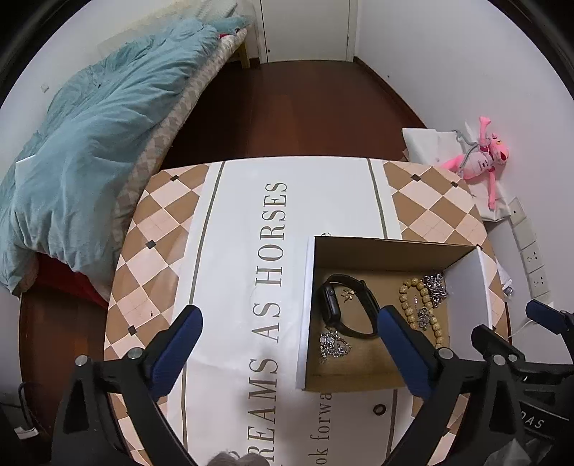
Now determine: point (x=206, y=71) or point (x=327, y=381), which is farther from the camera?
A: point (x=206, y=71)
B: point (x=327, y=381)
A

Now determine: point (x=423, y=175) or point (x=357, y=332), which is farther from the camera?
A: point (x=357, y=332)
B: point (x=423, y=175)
B

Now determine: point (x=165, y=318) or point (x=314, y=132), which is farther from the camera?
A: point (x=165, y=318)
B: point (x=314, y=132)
B

